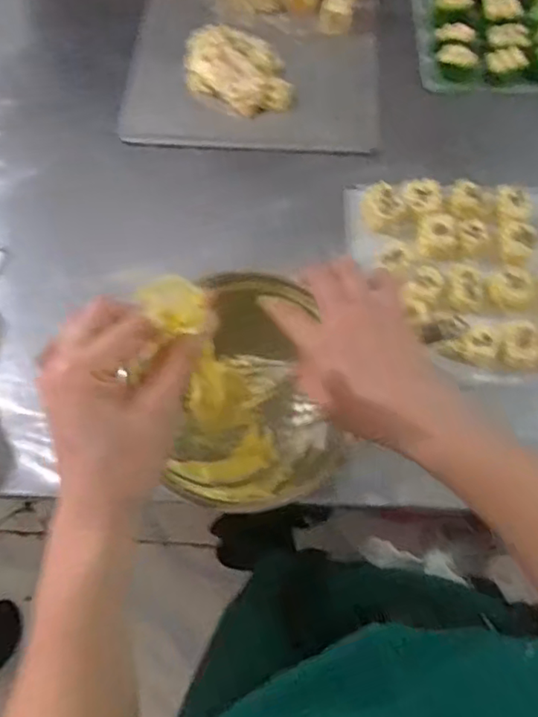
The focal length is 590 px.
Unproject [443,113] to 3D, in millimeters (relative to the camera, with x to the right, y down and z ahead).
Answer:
(234, -328, 759)

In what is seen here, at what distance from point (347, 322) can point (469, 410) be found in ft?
0.319

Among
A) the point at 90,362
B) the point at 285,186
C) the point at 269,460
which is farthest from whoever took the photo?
the point at 285,186

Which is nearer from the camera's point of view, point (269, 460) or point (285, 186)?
point (269, 460)

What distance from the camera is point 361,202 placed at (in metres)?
0.671

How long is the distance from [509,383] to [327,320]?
301mm

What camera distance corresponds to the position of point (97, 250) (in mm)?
694

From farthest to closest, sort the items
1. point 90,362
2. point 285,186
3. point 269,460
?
point 285,186
point 269,460
point 90,362

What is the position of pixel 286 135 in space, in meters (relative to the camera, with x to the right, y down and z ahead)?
(0.023, -0.290, 0.742)

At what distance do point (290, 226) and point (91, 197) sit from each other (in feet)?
0.811

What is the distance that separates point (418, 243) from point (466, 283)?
0.073 metres

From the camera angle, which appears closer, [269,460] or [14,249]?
[269,460]

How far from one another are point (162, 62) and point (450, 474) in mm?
693

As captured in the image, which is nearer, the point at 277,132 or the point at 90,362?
the point at 90,362

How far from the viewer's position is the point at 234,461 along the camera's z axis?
59.6 cm

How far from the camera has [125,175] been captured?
2.381 ft

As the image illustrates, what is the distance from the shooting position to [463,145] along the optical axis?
755 millimetres

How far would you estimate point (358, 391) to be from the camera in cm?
38.2

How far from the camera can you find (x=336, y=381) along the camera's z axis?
0.391m

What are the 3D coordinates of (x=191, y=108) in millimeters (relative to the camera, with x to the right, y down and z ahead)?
(-103, -334, 759)

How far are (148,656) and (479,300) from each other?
0.954m

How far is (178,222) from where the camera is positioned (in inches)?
28.21

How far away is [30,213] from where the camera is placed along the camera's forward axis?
696 mm
